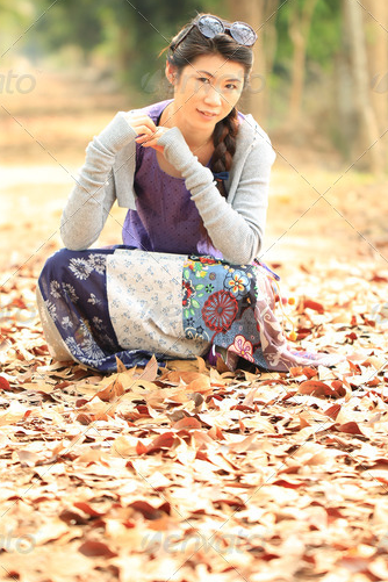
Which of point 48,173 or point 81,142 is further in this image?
point 81,142

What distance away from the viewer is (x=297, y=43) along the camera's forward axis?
15.0 meters

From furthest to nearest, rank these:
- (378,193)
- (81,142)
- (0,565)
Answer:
(81,142) → (378,193) → (0,565)

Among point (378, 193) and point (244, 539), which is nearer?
point (244, 539)

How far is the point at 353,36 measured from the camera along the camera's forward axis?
42.5 feet

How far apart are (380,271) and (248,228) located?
269cm

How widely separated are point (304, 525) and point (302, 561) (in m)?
0.18

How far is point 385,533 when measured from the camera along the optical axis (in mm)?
2584

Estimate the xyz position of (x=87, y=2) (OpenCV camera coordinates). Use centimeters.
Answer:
(-306, -828, 2933)

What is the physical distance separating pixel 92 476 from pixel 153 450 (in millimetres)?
254

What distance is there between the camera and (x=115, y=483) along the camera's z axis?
9.51 ft

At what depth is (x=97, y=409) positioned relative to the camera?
3.52m

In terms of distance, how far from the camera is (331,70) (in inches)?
713

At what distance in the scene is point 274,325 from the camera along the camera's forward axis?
12.9 feet

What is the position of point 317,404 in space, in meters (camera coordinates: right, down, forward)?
(0.43, 0.39, 3.58)

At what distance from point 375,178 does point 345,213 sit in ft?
9.53

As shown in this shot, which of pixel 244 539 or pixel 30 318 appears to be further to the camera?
pixel 30 318

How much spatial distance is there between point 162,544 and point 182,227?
5.74 ft

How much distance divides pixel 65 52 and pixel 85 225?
2711 inches

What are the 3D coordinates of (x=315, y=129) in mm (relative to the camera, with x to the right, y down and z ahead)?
(2063, -2743, 17383)

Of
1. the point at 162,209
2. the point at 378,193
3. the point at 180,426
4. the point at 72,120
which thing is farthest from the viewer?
the point at 72,120

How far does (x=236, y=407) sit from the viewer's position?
355cm

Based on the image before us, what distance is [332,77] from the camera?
16817 mm
